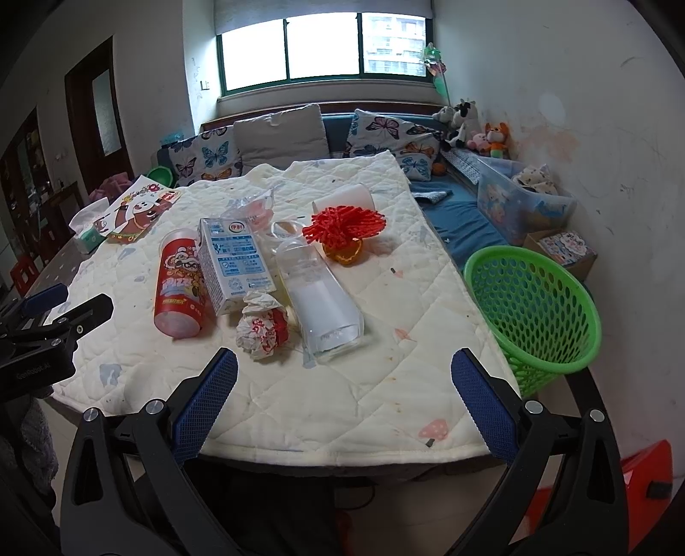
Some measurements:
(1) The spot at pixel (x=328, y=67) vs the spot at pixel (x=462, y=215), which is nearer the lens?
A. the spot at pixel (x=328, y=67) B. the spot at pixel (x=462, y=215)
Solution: B
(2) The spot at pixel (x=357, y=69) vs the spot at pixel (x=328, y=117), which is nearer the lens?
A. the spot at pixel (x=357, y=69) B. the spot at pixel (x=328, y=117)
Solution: B
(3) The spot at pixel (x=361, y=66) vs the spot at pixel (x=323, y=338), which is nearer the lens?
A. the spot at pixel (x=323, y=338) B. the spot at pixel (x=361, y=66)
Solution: A
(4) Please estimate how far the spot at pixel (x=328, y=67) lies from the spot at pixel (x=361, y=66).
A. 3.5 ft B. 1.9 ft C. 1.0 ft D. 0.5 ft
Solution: C
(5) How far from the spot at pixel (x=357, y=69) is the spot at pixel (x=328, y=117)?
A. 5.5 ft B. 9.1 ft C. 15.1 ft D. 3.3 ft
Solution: D
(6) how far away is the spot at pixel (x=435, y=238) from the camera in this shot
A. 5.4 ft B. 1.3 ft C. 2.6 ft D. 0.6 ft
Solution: B
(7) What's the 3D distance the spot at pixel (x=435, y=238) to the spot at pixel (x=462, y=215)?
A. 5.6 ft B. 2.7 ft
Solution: B
